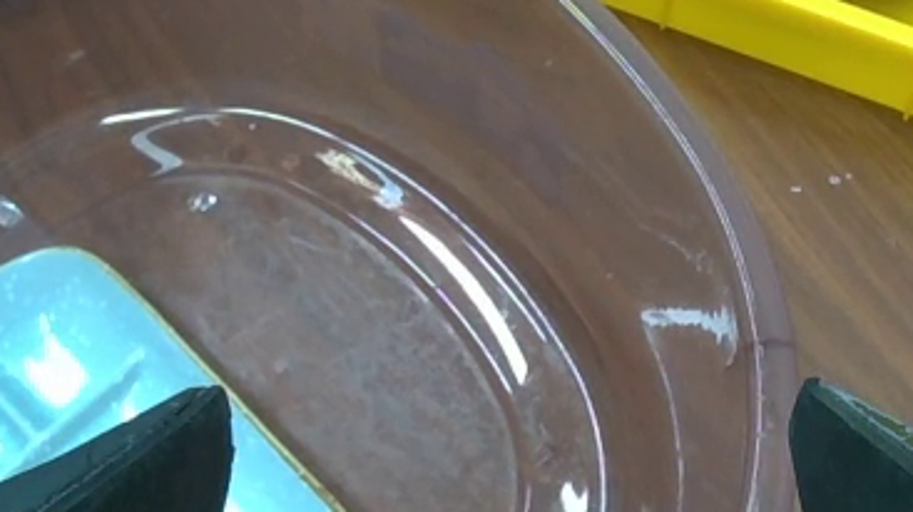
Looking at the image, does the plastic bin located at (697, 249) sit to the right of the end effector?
yes
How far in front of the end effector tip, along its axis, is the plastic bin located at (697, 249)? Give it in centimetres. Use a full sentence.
Projected onto the approach axis, the distance from the fingertips to the plastic bin located at (697, 249) comes to 11.1 cm.
